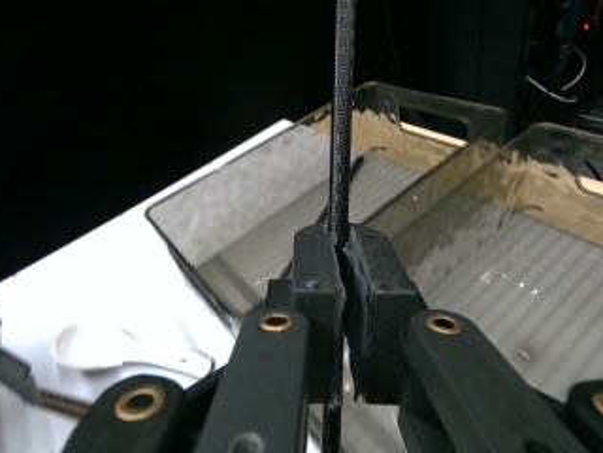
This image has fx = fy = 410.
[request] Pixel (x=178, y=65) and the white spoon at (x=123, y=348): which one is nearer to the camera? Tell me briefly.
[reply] Going with the white spoon at (x=123, y=348).
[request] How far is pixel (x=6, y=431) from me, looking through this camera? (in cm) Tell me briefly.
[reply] Estimated at 29.5 cm.
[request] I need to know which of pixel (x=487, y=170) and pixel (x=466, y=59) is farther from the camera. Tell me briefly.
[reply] Pixel (x=466, y=59), it's more distant.
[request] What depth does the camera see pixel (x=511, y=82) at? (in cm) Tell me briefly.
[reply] I'd say 119.5 cm.
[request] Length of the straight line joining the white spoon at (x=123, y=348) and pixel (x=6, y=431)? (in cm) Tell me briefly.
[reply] I'd say 9.6 cm.
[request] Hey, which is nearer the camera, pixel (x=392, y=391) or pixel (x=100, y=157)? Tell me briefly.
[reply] Looks like pixel (x=392, y=391).
